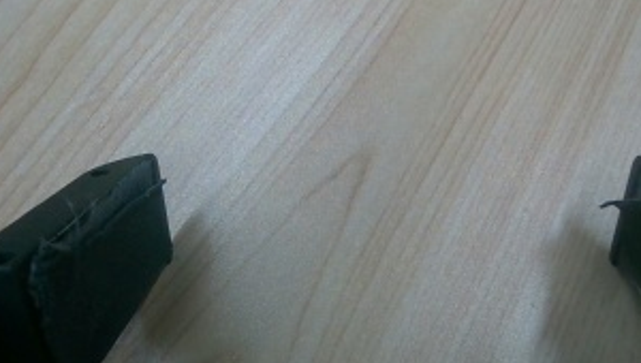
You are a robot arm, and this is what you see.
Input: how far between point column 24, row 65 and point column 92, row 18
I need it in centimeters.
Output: 2.0 cm
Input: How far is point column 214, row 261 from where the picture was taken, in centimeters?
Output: 9.6 cm
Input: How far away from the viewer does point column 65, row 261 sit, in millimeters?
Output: 62 mm
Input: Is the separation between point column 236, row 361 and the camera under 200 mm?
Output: yes
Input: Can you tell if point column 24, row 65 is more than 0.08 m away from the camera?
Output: yes
